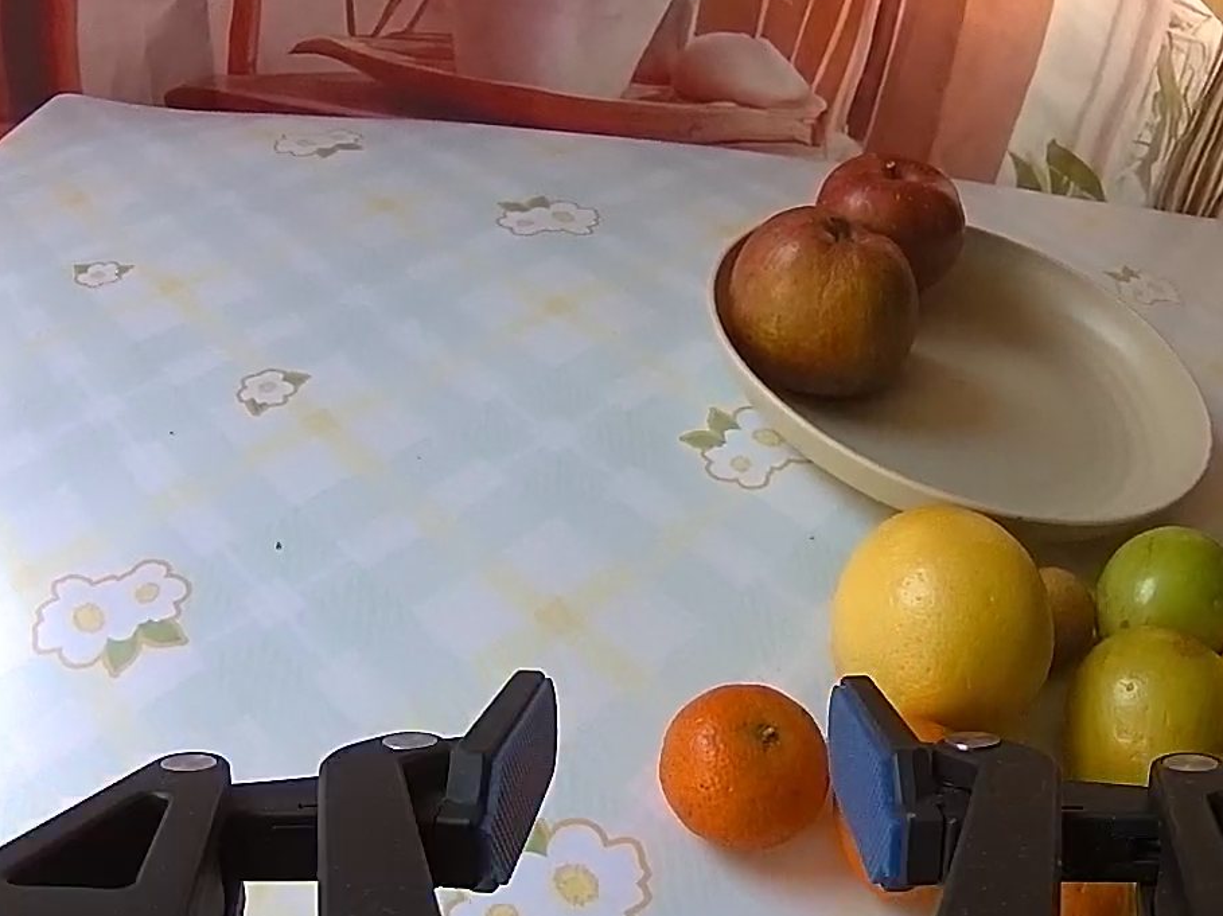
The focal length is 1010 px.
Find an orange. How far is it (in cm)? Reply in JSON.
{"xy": [740, 747], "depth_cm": 20.7}
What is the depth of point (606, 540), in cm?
28.8
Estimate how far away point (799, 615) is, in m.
0.278
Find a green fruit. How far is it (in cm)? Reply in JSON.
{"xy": [1165, 577], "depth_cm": 25.3}
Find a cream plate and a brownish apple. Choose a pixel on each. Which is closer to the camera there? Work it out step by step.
Cream plate: pixel (1039, 401), depth ≈ 37.3 cm
Brownish apple: pixel (822, 297), depth ≈ 31.9 cm
Comparison: 31.9 < 37.3
Closer: brownish apple
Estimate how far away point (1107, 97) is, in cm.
64.6
